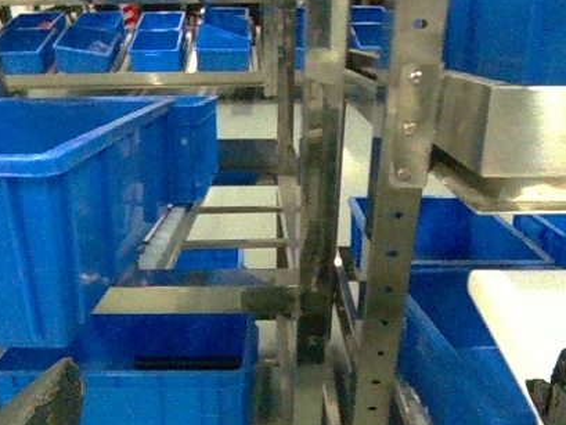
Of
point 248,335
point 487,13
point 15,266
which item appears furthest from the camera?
point 248,335

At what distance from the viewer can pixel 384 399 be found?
0.743m

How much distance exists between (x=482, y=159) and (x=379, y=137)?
0.151 metres

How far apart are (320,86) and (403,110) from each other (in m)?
0.094

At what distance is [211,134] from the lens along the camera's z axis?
43.47 inches

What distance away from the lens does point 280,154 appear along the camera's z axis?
1273 mm

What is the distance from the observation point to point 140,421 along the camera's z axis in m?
0.872

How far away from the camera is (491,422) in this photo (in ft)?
2.090

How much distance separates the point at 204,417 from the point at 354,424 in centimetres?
25.0

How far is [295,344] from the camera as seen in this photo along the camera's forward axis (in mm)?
668

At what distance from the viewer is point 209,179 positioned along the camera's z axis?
1053 mm

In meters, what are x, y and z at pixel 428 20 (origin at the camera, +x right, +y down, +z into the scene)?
(0.134, -0.177, 0.534)

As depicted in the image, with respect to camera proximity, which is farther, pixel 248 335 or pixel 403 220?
pixel 248 335

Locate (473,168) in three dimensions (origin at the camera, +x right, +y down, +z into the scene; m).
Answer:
(0.157, -0.036, 0.467)

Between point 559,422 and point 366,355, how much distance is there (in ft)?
2.082

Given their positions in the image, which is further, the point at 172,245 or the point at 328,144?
the point at 172,245

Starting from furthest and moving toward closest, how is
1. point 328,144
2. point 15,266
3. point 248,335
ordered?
point 248,335 > point 328,144 > point 15,266

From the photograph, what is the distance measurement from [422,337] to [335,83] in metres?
0.487

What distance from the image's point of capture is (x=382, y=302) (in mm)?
678

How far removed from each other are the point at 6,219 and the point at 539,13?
489mm

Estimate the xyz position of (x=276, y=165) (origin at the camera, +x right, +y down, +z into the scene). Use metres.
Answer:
(-0.015, -0.106, 1.302)

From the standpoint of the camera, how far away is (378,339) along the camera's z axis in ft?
2.307

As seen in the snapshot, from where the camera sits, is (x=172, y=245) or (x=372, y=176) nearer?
(x=372, y=176)
